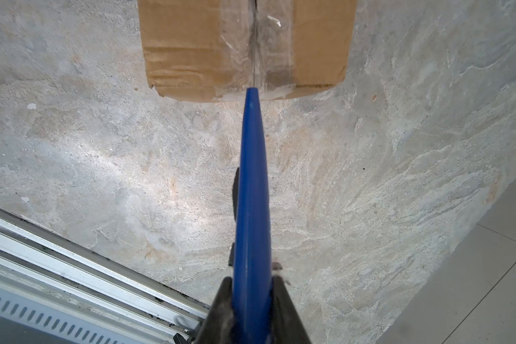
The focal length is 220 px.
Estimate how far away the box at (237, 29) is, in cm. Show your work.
Physical size ≈ 12.7 cm
Edges: (140, 29), (352, 29)
Size in pixels = 352 - 140 = 212 px
Depth = focal length * physical size / size in pixels = 220 * 12.7 / 212 = 13.2 cm
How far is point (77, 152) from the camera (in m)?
0.27
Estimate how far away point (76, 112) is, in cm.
26.1
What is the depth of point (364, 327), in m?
0.44
